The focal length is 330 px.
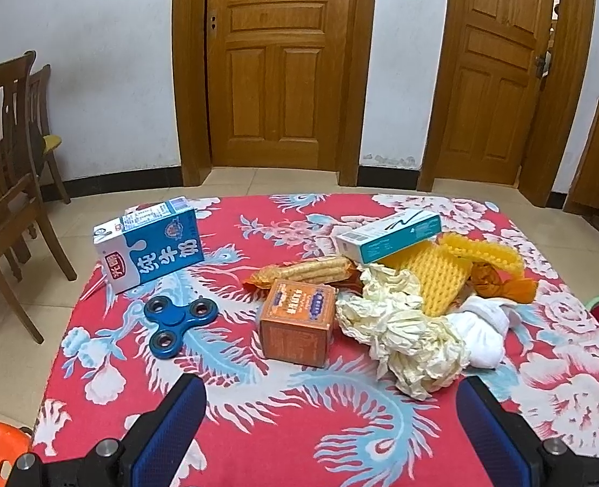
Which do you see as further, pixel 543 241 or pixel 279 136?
pixel 279 136

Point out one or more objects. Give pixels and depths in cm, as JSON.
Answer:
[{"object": "white sock", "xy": [483, 330], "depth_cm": 22.6}, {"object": "blue milk carton", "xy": [150, 251], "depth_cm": 31.3}, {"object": "orange box", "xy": [298, 318], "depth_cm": 22.2}, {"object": "teal box", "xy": [388, 237], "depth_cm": 27.9}, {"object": "blue fidget spinner", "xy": [179, 324], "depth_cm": 26.5}, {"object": "wafer wrapper", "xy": [304, 271], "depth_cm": 28.7}]

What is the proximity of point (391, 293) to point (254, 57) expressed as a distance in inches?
72.06

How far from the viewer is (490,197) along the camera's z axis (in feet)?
6.051

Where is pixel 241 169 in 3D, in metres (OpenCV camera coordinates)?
(-0.368, -0.471, 2.041)

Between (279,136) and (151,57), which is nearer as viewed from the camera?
(151,57)

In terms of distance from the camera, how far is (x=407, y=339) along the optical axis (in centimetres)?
19.7

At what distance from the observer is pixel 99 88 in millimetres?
1492

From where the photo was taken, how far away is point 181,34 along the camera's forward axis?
137.6 cm

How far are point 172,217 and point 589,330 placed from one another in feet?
1.498

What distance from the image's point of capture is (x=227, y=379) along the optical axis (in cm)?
23.0

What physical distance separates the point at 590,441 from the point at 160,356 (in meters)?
0.362

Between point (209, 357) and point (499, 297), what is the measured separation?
0.248 meters

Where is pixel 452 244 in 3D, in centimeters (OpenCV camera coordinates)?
(13.8, -0.2, 27.9)

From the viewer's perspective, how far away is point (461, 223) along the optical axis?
1.413 feet

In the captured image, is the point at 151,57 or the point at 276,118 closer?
the point at 151,57

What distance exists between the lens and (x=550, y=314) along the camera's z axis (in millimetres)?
274

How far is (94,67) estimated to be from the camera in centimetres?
141.6
